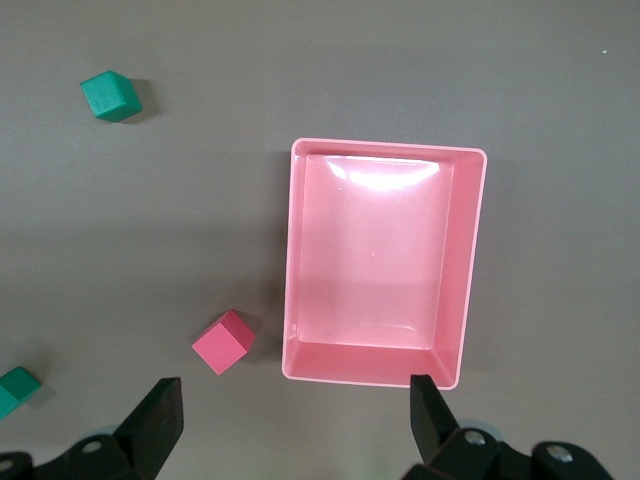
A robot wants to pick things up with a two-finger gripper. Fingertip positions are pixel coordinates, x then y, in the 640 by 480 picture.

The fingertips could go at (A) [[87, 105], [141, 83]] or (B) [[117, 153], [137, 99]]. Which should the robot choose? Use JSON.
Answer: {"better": "A", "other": "slips"}

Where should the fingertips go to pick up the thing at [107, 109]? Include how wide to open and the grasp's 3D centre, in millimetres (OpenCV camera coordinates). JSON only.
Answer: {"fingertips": [[106, 125], [125, 71]], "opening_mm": 83, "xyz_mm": [-297, -206, 552]}

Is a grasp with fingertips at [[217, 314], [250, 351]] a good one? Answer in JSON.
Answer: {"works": true}

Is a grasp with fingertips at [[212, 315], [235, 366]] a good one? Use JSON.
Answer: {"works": true}

